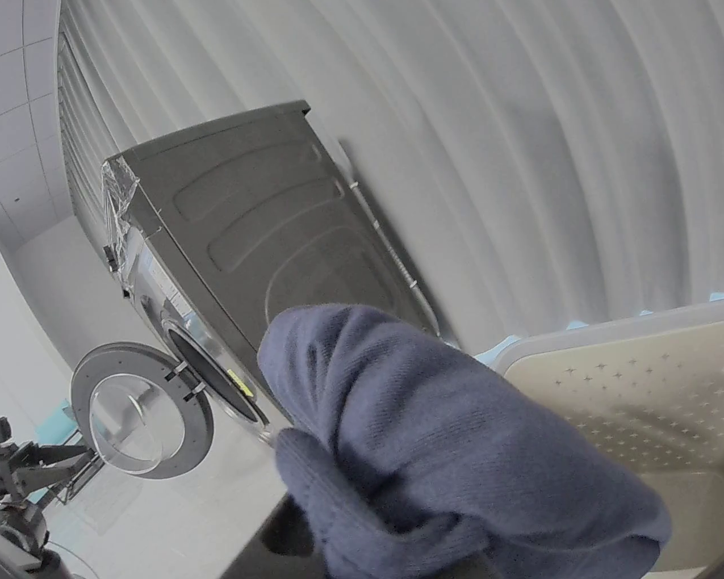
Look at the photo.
**Question:** Along the viewing direction, how far away is pixel x=236, y=25 in millimeters?
**Answer:** 645 mm.

**Question:** camera to pixel x=95, y=252 distance pls
I need it in millimeters.
**Answer:** 3405 mm.

**Question:** Find the distance between pixel x=226, y=465 and the camera. I need it in millimeters.
**Answer:** 1076 mm.

